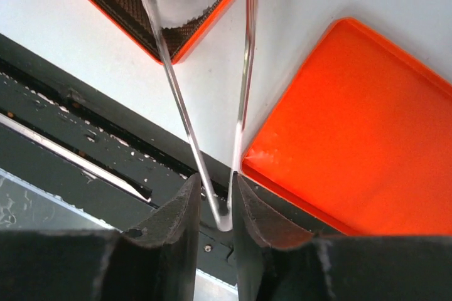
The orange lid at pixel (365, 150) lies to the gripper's right.
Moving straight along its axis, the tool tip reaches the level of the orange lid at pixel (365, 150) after 0.123 m.
